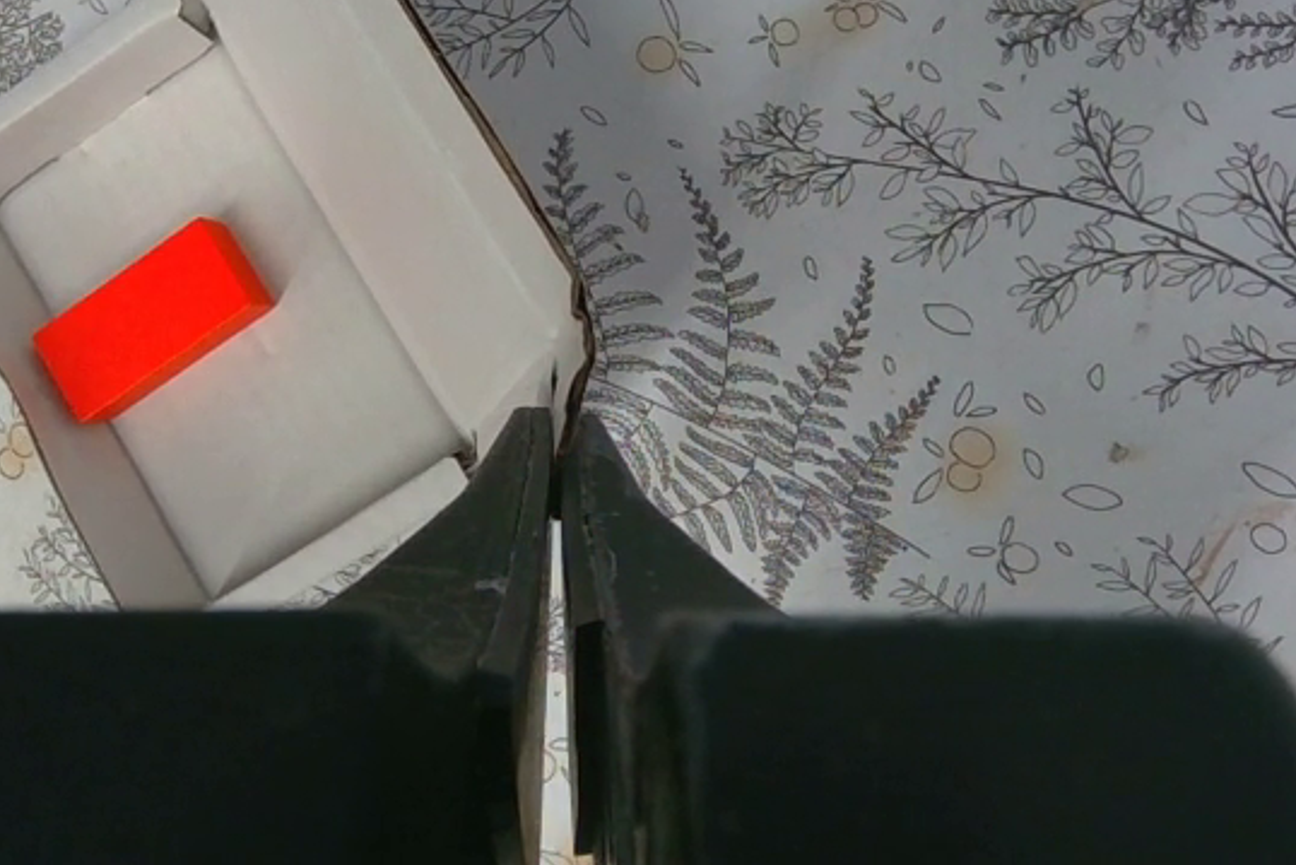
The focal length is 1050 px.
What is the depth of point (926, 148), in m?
0.214
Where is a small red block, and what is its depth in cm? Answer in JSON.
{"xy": [189, 295], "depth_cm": 23.9}
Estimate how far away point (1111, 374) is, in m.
0.206
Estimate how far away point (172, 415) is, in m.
0.257
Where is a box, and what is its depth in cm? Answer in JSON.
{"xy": [244, 119], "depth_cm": 25.3}
